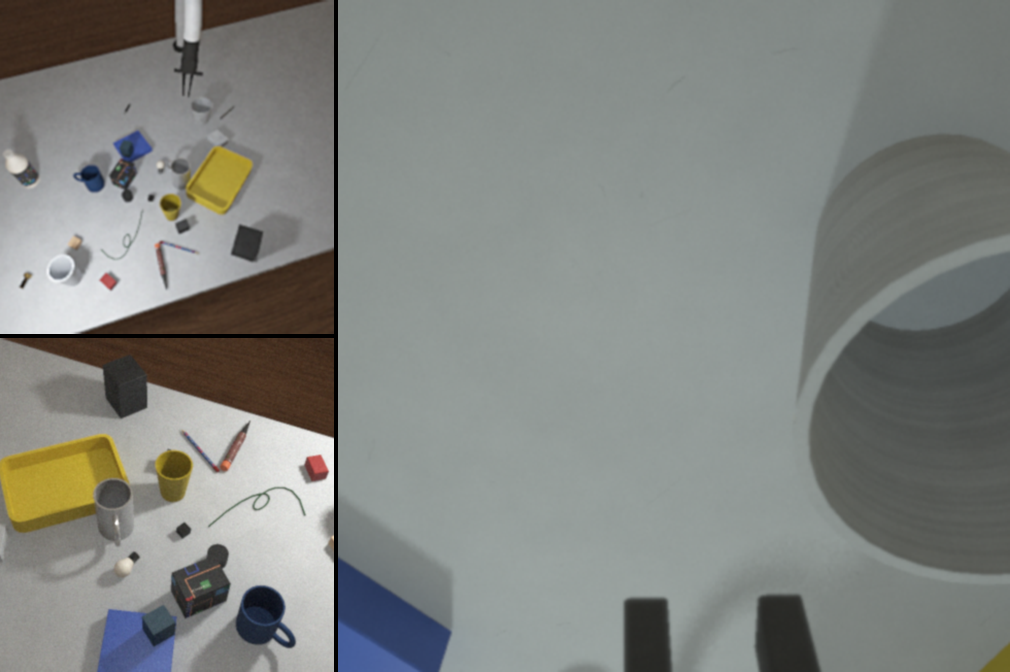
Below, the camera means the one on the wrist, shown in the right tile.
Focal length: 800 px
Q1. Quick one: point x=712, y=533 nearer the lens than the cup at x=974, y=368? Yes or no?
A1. No

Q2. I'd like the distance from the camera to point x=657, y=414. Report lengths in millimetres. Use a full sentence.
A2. Point x=657, y=414 has a depth from the camera of 258 millimetres.

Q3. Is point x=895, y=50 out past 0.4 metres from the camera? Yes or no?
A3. No

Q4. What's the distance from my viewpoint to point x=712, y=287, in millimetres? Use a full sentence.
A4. Point x=712, y=287 is at a depth of 232 millimetres.

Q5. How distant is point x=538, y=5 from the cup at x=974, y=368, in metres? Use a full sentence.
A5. From the cup at x=974, y=368 to point x=538, y=5 it is 0.145 metres.

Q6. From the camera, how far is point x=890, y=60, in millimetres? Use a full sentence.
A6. In this image, the depth of point x=890, y=60 is roughly 196 millimetres.

